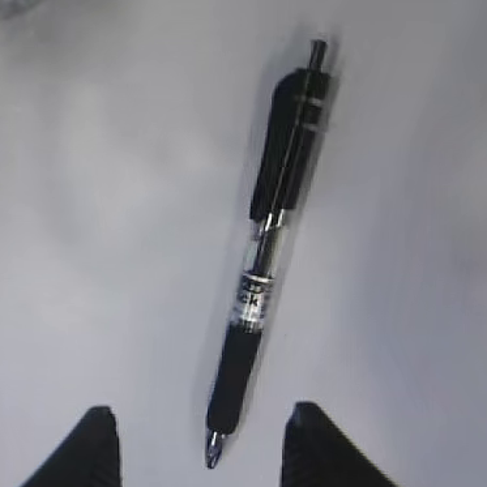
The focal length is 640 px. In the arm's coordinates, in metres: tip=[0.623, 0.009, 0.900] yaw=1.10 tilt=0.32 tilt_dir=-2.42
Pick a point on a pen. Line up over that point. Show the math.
Pen: pixel (298, 103)
Going straight down, the gripper lands at: (277, 278)
Offset right in the image ≈ 0.004 m
Offset up in the image ≈ 0.055 m
Image right, in the arm's axes = (cos(yaw), sin(yaw)) = (cos(1.10), sin(1.10)) = (0.454, 0.891)
Image up, in the arm's axes = (-sin(yaw), cos(yaw)) = (-0.891, 0.454)
Move = offset right × image right + offset up × image up = 0.004 × (0.454, 0.891) + 0.055 × (-0.891, 0.454) = (-0.047, 0.029) m
New position = tip + move = (0.623, 0.009) + (-0.047, 0.029) = (0.576, 0.038) m
Distance to move = √((-0.047)² + 0.029²) = 0.055 m
Lined up before moving (within 0.02 m)? 0.055 ≥ 0.02, so no
